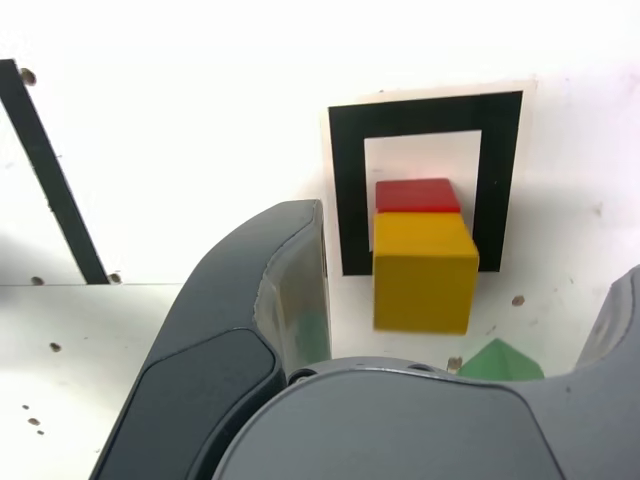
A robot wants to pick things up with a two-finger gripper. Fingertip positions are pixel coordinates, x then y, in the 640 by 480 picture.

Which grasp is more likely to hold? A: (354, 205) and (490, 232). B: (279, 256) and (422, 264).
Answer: A

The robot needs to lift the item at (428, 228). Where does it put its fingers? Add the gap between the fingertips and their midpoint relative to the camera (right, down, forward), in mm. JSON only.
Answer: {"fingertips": [[349, 252], [482, 256]], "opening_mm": 64, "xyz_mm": [48, 7, 191]}

